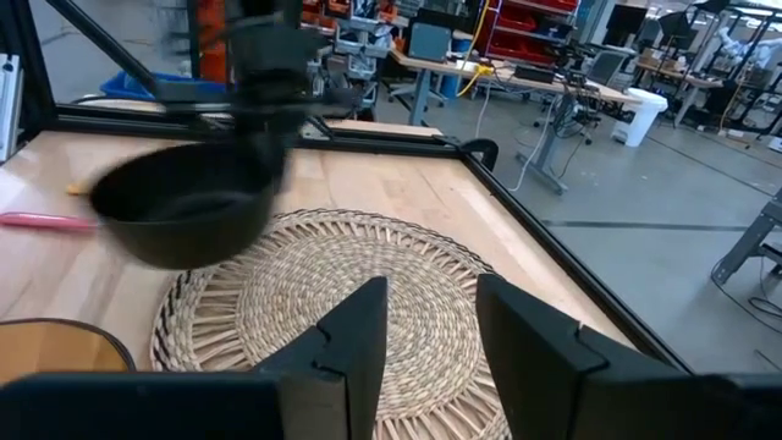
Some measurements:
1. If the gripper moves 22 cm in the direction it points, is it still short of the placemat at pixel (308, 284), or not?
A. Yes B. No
A.
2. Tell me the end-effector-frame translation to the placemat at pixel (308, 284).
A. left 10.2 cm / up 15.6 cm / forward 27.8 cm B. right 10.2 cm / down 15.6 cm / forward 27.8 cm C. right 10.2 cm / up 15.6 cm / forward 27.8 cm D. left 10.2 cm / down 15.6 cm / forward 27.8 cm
D.
